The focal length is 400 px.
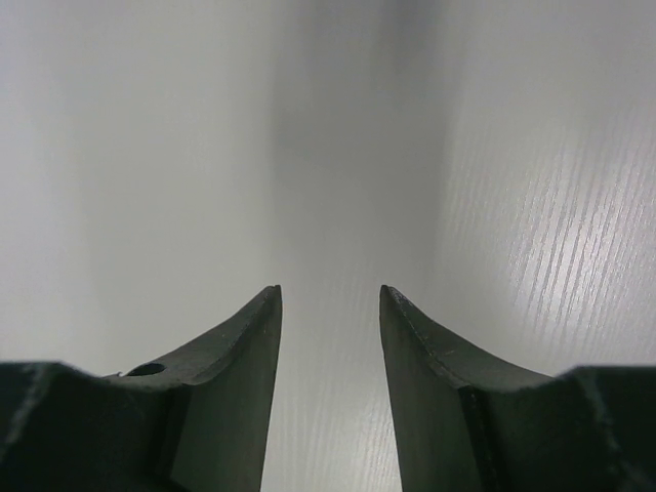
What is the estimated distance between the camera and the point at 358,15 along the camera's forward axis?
0.654 feet

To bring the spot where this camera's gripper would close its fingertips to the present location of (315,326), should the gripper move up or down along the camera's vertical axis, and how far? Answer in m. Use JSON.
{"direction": "down", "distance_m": 0.034}

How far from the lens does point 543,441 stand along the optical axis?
40 millimetres

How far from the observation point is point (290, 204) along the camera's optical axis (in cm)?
24.1

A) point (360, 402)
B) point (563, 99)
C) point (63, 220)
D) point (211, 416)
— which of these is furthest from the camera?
point (63, 220)

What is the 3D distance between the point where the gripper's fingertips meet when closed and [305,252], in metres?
0.10

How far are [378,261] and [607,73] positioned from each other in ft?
0.45

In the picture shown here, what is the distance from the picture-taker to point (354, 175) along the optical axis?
0.22 meters

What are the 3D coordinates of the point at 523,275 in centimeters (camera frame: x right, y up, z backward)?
(9.8, -1.5, -20.7)

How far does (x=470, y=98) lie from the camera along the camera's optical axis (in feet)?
0.63

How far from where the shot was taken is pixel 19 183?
0.32 m

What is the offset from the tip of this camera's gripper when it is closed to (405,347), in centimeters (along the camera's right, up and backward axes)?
(1.9, -0.8, 5.2)

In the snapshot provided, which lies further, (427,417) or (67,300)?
(67,300)

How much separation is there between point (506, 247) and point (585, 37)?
98 millimetres

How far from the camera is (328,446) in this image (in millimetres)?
279

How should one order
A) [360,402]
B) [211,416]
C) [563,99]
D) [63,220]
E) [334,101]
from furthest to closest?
[63,220], [360,402], [334,101], [563,99], [211,416]

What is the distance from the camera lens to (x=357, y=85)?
0.683 feet

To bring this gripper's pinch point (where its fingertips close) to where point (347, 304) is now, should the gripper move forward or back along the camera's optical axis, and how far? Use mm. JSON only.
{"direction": "forward", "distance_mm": 96}

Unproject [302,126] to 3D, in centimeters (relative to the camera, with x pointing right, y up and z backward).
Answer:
(-1.6, 6.6, -22.4)

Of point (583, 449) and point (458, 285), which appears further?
point (458, 285)

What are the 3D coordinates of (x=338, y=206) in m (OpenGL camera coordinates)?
(0.004, 0.023, -0.231)

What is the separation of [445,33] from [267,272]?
165 millimetres

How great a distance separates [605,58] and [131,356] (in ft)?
1.17

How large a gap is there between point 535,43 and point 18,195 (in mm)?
371

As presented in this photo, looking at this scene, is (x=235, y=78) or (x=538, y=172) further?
(x=235, y=78)

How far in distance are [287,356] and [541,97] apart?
0.680ft

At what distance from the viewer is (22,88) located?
29.2 cm
